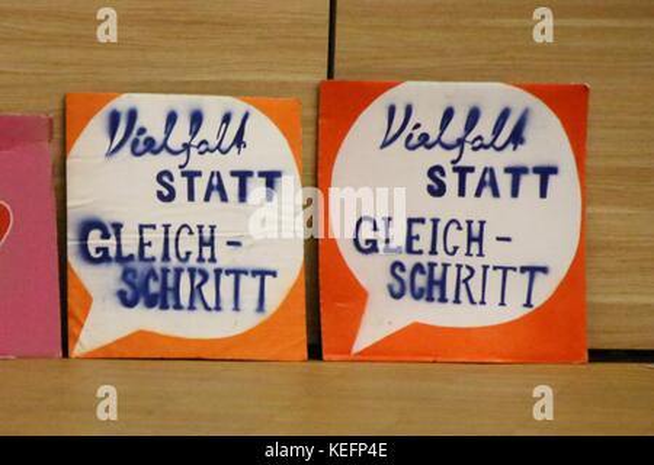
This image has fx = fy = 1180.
What is the depth value of the orange placard at column 452, row 221? Roughly is fine. Spell it out.

Four feet

Need depth of pixel column 269, row 201 from the camera. Roughly is fine. Spell it out.

Four feet

how far away is pixel column 387, row 305 from the camera in this shot
Roughly is fine. Spell it out.

Four feet

Please report the distance between the lens and pixel column 159, row 310. Roughly is fine. Spell it out.

Four feet

Tell me the distance between the camera and pixel column 106, row 99. Roughly is fine. Spell it out.

Four feet

